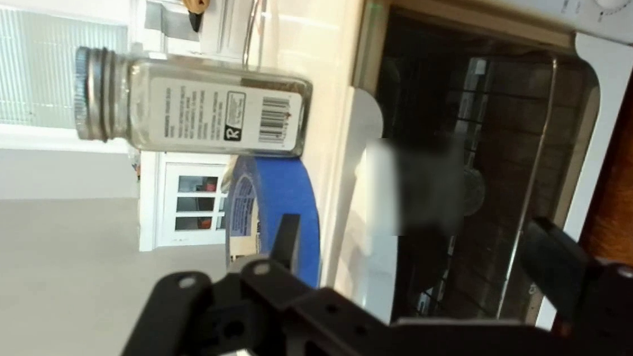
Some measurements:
- Tell me how far into the scene the metal lid at (91, 94) sits, measured from the camera.
- 178mm
- Please compute the straight-line distance between the spot at pixel (53, 170) and the metal lid at (91, 94).
- 2319mm
- Work out how far the spot at pixel (386, 202) is from the camera's viewpoint.
- 170mm
